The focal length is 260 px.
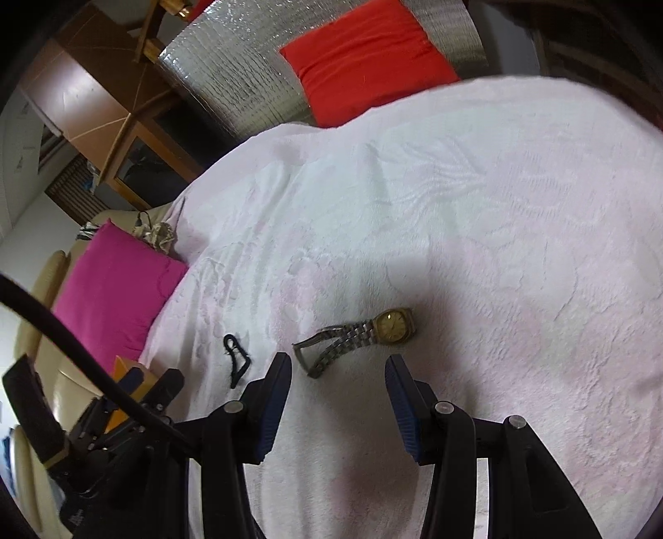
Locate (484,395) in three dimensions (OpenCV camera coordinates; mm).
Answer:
(83, 58, 117)

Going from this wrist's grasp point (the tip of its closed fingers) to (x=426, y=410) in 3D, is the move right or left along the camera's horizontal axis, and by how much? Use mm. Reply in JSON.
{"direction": "right", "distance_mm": 30}

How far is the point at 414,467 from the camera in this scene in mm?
116

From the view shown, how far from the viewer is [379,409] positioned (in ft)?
0.48

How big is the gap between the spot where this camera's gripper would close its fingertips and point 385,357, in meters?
0.05

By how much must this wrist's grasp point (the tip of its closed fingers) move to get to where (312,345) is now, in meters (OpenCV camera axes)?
(-0.020, 0.006, 0.069)

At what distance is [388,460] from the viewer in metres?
0.13

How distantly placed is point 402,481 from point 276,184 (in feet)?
1.44

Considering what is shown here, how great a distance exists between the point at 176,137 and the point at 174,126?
50 millimetres

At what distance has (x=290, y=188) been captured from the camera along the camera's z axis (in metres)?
0.39

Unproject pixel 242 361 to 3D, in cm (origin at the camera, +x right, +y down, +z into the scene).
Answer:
(-9.8, 7.2, 24.7)

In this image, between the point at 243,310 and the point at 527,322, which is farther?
the point at 243,310

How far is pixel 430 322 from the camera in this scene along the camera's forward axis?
0.514 feet

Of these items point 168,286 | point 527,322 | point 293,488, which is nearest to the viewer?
point 527,322

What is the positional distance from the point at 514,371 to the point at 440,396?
4.7 centimetres

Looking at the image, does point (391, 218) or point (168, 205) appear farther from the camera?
point (168, 205)

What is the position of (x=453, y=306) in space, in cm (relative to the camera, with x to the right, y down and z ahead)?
(7.5, 0.9, 15.2)

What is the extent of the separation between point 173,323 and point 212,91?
83.4cm

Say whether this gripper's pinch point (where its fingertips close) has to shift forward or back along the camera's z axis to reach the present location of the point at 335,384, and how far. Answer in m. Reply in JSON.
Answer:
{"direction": "forward", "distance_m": 0.045}

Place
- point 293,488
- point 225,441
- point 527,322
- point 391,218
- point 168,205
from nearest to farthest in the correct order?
point 225,441, point 527,322, point 293,488, point 391,218, point 168,205

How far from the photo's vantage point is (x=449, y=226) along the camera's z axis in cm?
18.1

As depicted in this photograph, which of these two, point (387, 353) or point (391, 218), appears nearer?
point (387, 353)

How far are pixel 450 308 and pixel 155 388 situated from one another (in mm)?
215

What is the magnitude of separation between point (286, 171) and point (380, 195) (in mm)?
238

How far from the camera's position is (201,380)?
10.42 inches

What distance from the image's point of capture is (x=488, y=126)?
0.22 m

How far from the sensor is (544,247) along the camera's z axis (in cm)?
13.1
